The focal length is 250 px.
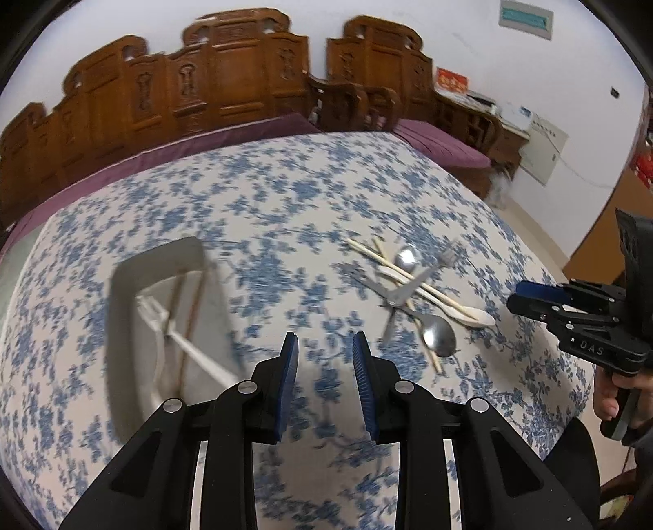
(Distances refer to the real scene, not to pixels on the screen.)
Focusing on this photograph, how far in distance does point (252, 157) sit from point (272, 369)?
518mm

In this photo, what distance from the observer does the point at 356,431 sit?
7.33 inches

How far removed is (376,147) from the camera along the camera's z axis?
0.572 m

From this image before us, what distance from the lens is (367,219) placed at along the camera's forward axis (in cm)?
36.8

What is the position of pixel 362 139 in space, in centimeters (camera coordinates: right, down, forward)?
(9.8, -37.7, 60.5)

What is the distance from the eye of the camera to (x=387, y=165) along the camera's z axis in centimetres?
50.1

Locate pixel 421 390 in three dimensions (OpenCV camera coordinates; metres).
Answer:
(0.032, 0.038, 0.074)

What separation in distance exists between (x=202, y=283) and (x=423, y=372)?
0.855ft

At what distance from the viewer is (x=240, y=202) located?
1.240 feet

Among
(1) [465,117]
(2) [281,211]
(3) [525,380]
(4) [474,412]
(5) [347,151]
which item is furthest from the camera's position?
(1) [465,117]

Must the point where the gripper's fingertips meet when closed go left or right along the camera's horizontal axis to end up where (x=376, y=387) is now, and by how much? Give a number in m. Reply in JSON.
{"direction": "right", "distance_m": 0.017}

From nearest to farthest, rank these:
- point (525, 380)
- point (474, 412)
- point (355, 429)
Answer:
point (474, 412) → point (355, 429) → point (525, 380)

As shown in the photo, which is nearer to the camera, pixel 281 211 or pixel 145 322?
pixel 145 322

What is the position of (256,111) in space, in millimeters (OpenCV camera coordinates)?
(-333, -794, 977)

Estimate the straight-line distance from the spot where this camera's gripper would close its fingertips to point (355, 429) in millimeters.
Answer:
115

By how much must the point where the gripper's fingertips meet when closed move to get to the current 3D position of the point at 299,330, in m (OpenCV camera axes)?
(-0.027, 0.018, 0.116)

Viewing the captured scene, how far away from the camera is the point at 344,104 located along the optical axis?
0.726 metres

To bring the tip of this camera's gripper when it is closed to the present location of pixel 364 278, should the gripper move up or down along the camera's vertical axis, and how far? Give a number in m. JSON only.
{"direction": "up", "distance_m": 0.033}

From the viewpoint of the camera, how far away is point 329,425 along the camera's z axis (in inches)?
7.44

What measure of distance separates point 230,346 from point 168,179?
42.3cm

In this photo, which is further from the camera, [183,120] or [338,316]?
[183,120]

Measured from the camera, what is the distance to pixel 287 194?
398 mm

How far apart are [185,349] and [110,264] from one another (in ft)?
0.717

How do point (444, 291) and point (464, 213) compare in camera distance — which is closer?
point (444, 291)

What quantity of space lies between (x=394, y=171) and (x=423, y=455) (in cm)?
53.2

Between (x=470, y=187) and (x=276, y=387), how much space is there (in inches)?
50.80

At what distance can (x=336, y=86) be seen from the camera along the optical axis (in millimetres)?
707
